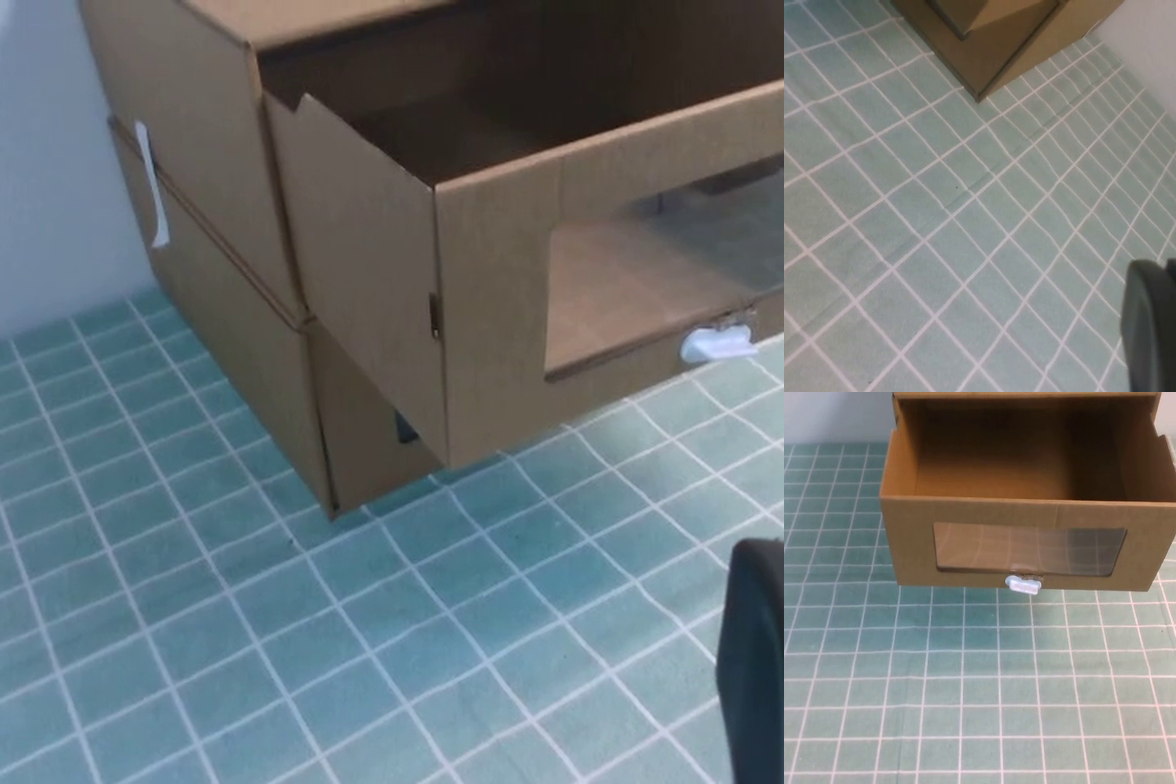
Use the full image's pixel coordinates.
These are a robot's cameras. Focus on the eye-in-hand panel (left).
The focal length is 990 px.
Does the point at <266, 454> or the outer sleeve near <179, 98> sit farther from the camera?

point at <266, 454>

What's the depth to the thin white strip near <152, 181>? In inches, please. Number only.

26.3

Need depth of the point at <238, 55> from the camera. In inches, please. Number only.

16.9

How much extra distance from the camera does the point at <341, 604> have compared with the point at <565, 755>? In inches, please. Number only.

3.3

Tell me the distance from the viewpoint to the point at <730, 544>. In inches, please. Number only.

21.2

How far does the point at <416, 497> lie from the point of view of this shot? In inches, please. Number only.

23.4

